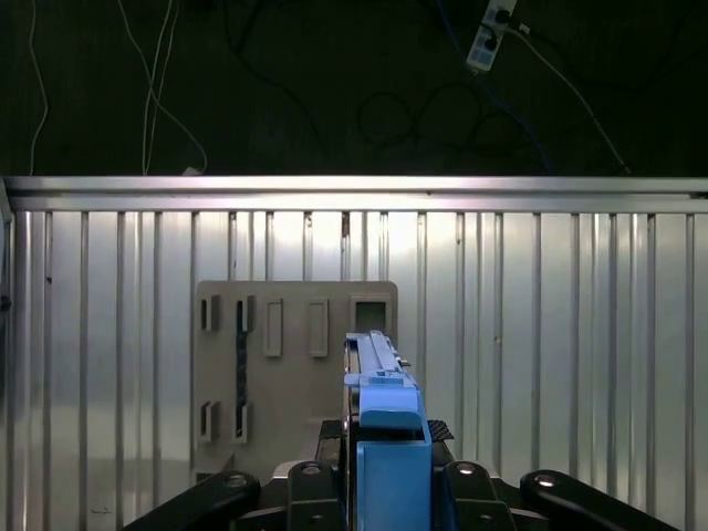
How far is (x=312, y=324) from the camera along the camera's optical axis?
17.44 inches

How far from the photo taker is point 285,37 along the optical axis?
1.29 m

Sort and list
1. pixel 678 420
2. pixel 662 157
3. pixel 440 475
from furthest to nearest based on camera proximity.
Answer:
pixel 662 157 → pixel 678 420 → pixel 440 475

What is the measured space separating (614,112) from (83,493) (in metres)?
1.50

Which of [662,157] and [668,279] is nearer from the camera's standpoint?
[668,279]

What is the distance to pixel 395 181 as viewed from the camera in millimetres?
458

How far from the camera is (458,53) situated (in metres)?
1.27

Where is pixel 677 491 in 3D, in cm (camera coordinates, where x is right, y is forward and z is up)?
(33.7, 44.9, -22.8)

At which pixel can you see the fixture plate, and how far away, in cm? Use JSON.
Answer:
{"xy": [288, 377], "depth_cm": 45.1}

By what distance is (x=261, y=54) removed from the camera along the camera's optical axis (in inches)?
50.85

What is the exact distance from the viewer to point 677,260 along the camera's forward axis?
1.484 ft

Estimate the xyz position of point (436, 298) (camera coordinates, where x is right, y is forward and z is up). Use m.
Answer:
(0.088, 0.458, -0.027)

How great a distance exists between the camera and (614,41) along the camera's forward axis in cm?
126.8

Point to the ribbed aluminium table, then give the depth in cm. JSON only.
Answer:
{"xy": [554, 332], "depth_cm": 45.5}

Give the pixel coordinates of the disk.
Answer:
[376, 364]

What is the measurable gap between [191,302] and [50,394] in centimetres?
18.3

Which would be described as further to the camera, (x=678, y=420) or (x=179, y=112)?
(x=179, y=112)

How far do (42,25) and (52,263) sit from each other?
1303 mm

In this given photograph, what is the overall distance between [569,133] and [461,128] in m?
0.31

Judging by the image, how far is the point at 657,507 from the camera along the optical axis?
0.45 m
